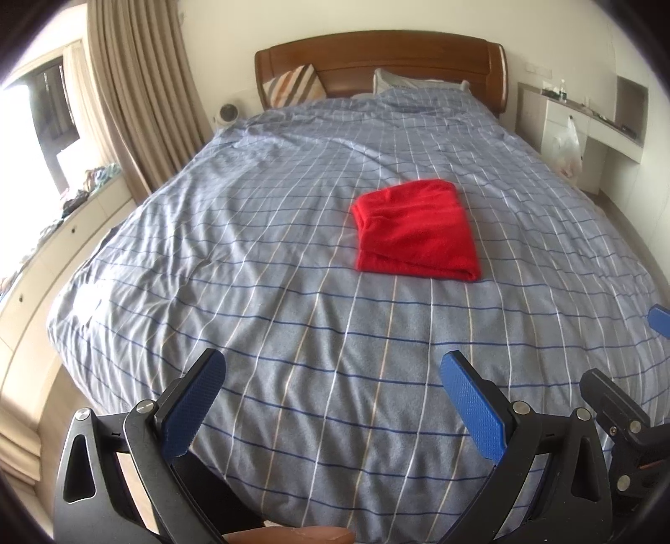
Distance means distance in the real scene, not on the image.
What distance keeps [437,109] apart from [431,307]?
1257 millimetres

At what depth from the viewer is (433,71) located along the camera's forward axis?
3.903 ft

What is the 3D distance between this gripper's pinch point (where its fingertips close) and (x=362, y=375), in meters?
0.148

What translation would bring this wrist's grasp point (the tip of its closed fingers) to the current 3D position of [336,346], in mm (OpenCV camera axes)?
(6, 43, 155)

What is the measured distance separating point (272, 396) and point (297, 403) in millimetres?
29

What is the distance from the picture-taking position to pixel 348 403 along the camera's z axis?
24.0cm

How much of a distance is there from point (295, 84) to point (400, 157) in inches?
51.39

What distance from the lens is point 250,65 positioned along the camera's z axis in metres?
1.469

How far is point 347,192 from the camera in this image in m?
0.533

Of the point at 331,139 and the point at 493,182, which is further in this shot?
the point at 331,139

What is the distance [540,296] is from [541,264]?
0.078 m

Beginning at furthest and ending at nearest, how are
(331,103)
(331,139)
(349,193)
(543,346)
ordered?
1. (331,103)
2. (331,139)
3. (349,193)
4. (543,346)

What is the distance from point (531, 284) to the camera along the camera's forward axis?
0.299m

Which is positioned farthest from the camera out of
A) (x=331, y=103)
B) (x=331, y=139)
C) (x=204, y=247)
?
(x=331, y=103)

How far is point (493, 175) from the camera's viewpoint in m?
0.534

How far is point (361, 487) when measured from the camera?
19.6 centimetres

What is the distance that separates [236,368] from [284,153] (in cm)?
75.4

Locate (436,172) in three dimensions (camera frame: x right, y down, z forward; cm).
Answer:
(25.7, -25.8, 56.1)

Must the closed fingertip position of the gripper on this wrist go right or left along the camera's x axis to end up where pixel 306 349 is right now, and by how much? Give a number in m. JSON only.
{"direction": "left", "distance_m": 0.028}

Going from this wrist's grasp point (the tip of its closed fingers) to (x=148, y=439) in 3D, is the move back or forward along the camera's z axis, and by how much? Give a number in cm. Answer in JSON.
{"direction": "back", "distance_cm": 8.3}

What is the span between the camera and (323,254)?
1.312ft

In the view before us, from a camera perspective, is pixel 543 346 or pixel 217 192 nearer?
pixel 543 346

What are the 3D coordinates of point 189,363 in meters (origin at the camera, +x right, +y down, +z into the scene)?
(-0.185, 0.112, 0.287)

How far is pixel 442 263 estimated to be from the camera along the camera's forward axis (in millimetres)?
318

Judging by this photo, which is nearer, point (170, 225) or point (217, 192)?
point (170, 225)

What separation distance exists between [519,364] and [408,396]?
14.1 cm

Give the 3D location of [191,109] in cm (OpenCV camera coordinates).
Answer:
(-127.4, -152.3, 172.8)
